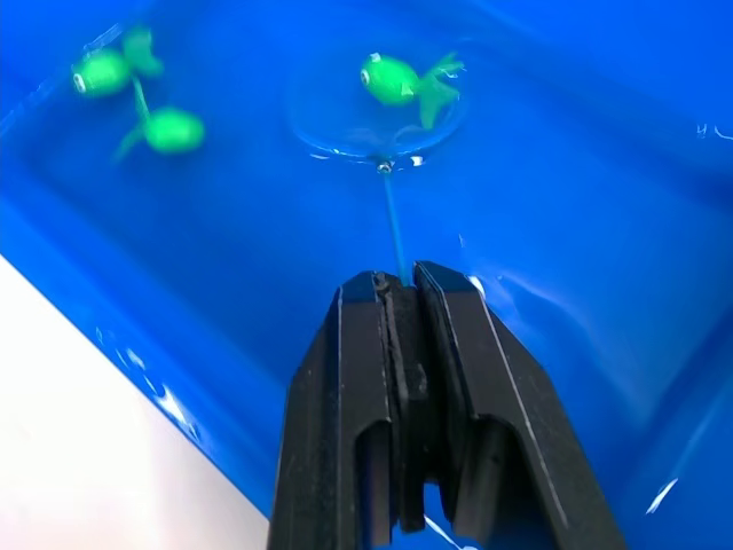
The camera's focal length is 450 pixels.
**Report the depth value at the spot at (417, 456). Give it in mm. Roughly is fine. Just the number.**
63

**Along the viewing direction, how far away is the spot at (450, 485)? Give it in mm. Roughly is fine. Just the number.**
63

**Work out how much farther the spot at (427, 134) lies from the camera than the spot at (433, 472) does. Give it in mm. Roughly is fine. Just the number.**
97

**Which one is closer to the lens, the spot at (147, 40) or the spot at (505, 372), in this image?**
spot at (505, 372)

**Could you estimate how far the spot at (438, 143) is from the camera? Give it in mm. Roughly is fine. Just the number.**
160

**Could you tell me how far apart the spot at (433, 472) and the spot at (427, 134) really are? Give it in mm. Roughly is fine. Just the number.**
125

